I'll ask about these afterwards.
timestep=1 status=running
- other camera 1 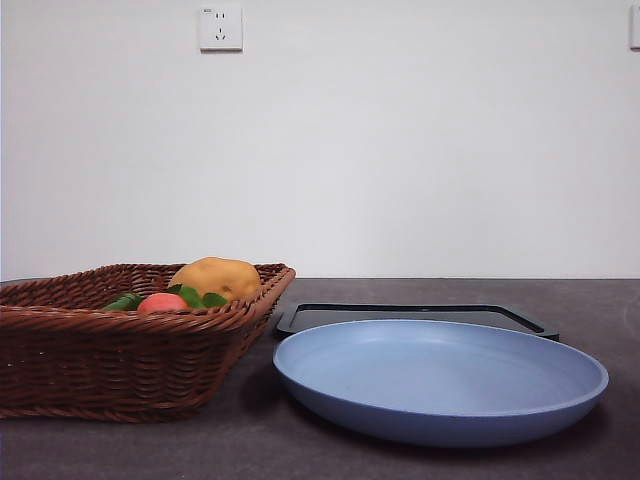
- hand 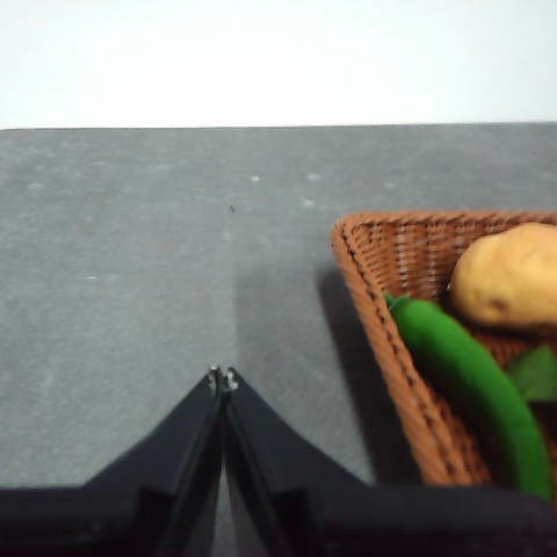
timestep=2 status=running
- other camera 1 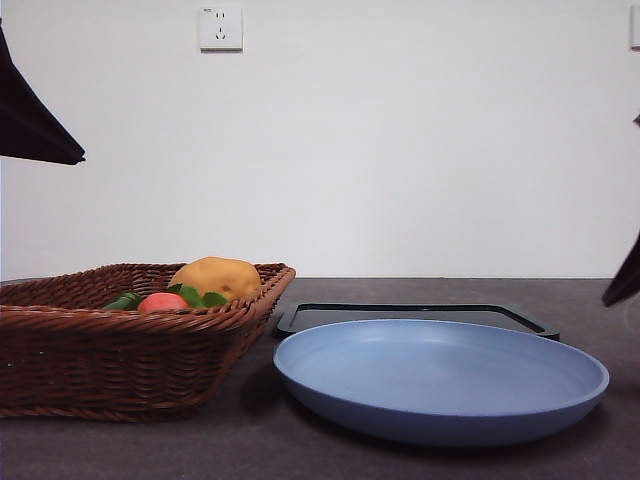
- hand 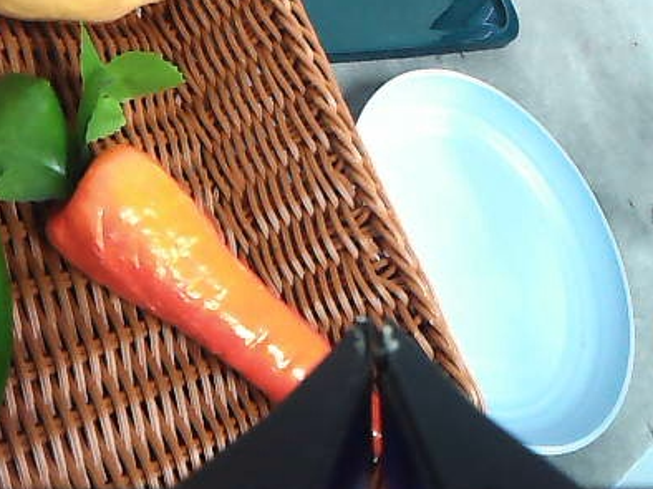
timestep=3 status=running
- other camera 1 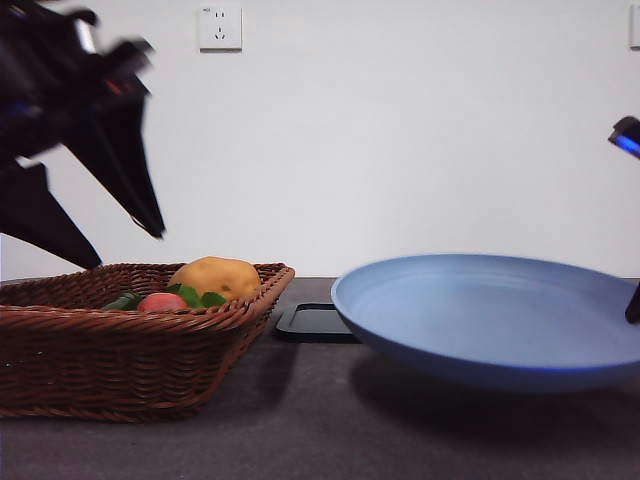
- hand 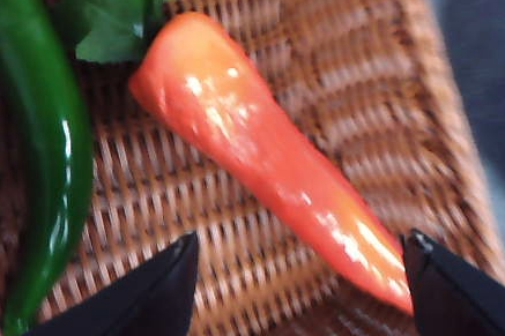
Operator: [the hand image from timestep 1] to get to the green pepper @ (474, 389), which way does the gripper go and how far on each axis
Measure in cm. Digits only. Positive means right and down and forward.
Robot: [+12.1, +6.7, +10.5]
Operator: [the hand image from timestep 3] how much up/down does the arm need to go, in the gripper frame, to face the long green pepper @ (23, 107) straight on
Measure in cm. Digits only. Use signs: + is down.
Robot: -2.5
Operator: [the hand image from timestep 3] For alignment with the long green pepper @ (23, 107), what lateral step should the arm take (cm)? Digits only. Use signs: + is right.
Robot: -8.7
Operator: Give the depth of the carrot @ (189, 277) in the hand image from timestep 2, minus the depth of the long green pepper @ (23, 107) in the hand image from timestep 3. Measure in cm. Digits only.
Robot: 6.9
